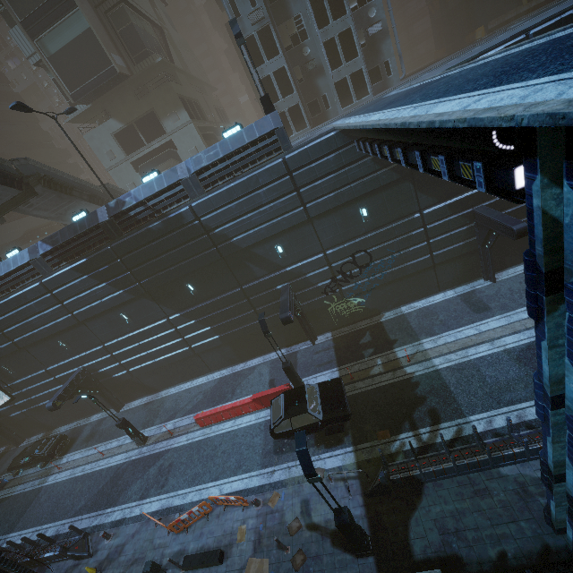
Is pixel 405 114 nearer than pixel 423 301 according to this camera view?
Yes

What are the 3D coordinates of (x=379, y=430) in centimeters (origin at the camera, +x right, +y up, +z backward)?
(433, -672, -1340)

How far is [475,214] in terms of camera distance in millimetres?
16234

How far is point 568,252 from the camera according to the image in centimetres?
377

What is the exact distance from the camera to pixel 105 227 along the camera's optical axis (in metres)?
17.7

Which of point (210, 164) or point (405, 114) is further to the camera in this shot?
point (210, 164)

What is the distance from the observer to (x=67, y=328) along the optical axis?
69.6ft

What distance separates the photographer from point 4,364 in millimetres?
23078

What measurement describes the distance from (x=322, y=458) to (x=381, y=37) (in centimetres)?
3247

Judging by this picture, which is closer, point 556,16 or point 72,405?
point 556,16

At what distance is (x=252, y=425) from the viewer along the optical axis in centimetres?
1689

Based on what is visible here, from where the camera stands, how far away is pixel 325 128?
17.7 m

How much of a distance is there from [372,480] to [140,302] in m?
17.4

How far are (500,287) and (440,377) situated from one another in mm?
7537

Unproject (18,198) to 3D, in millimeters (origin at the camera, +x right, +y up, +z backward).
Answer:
(-18646, 6132, -19922)

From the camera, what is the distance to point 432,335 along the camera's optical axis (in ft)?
54.3

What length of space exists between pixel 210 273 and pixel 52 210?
658 inches

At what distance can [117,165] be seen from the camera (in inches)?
1326

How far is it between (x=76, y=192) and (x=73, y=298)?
9482mm

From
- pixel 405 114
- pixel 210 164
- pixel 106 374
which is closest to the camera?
pixel 405 114

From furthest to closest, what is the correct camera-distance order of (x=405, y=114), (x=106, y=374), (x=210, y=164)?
(x=106, y=374) → (x=210, y=164) → (x=405, y=114)

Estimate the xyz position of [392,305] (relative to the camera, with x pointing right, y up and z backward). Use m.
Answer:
(7.34, -1.33, -19.83)

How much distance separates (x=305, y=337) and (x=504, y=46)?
18.8 m
